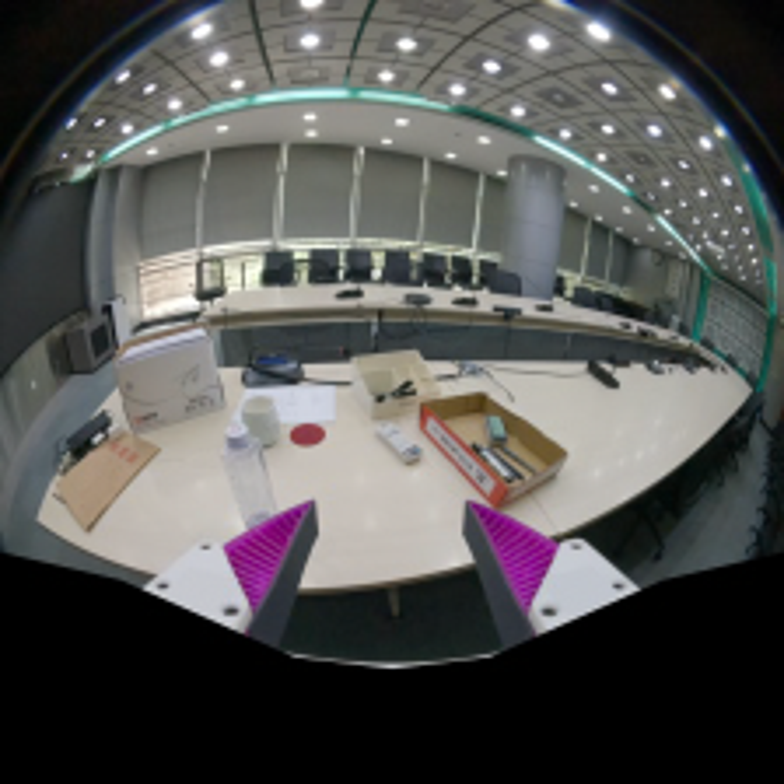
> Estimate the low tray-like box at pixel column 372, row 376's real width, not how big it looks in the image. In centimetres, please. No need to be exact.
24 centimetres.
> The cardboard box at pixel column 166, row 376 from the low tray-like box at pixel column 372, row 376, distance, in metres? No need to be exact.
0.60 metres.
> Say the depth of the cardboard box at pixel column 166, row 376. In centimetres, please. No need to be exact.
65 centimetres.
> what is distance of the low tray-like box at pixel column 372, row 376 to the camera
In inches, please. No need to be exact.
35 inches.
